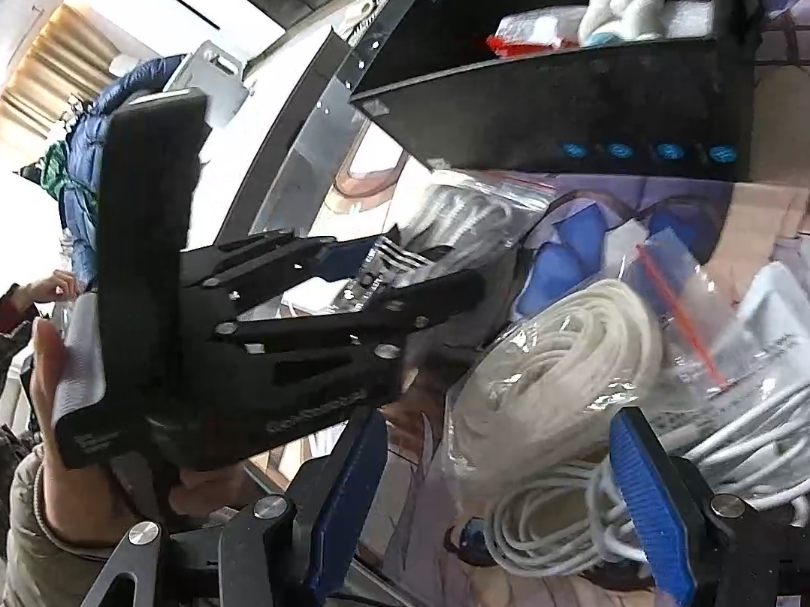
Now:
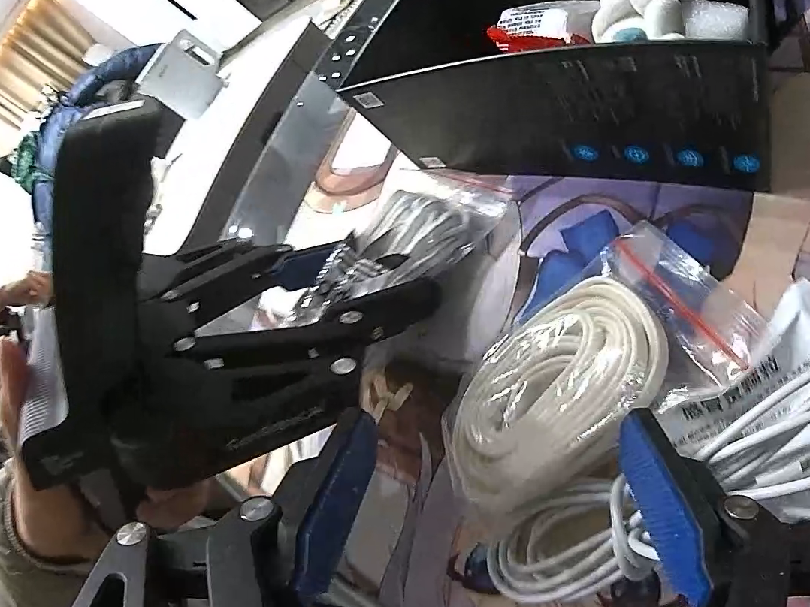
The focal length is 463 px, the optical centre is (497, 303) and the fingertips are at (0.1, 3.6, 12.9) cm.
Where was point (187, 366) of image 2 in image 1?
[227, 351]
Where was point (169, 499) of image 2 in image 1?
[202, 484]
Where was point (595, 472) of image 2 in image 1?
[586, 457]
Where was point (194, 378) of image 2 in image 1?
[233, 363]
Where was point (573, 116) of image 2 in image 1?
[563, 115]
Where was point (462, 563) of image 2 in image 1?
[457, 535]
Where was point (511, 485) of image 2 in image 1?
[506, 465]
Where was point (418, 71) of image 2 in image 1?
[419, 80]
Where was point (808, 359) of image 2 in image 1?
[779, 337]
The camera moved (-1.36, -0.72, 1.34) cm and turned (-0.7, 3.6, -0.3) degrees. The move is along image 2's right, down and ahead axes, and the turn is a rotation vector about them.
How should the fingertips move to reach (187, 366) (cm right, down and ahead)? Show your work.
Match in image 1: (227, 351)
Lens distortion: too large to triangulate
Estimated depth ≈ 11.5 cm
Right of the camera ≈ -9.3 cm
Down from the camera ≈ 1.9 cm
Offset = (right, down, depth) - fingertips = (-9.3, 1.9, 11.5) - (0.1, 3.6, 12.9) = (-9.4, -1.7, -1.4) cm
If I closed now, would that point be between the fingertips? no
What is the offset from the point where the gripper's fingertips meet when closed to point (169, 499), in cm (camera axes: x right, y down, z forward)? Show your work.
Match in image 1: (202, 484)
Lens distortion: too large to triangulate
Estimated depth ≈ 11.5 cm
Right of the camera ≈ -11.0 cm
Down from the camera ≈ 6.6 cm
Offset = (right, down, depth) - fingertips = (-11.0, 6.6, 11.5) - (0.1, 3.6, 12.9) = (-11.1, 3.0, -1.4) cm
If I closed now, would that point be between the fingertips? no
